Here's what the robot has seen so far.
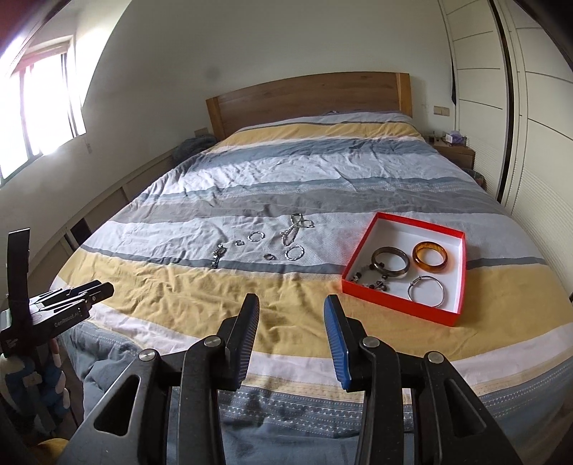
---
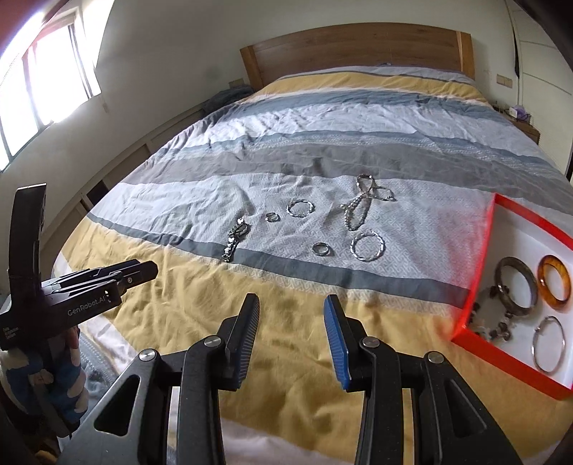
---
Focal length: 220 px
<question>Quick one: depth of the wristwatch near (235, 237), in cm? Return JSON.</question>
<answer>{"result_cm": 30.9}</answer>
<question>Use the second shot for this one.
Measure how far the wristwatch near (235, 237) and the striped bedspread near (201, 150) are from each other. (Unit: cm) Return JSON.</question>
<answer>{"result_cm": 54.5}</answer>
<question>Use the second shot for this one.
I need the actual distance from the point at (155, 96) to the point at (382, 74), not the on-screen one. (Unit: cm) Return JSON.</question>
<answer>{"result_cm": 163.7}</answer>
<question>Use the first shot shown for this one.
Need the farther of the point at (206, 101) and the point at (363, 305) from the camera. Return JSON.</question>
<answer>{"result": "point at (206, 101)"}</answer>
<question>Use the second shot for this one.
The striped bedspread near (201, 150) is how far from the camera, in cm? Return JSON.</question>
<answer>{"result_cm": 68.2}</answer>
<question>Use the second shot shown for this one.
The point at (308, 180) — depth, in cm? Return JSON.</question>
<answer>{"result_cm": 36.9}</answer>
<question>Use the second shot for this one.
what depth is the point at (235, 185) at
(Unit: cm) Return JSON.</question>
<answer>{"result_cm": 41.1}</answer>
